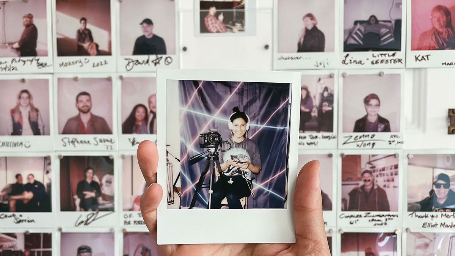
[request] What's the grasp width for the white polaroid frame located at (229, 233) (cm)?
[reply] about 8.6 cm
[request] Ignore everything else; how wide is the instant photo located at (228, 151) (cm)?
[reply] about 8.7 cm
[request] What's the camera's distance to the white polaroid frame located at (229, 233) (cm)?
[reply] about 21.2 cm
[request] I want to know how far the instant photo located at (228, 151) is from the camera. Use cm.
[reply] about 21.2 cm
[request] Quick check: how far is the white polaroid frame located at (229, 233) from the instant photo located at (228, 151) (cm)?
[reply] about 5.1 cm
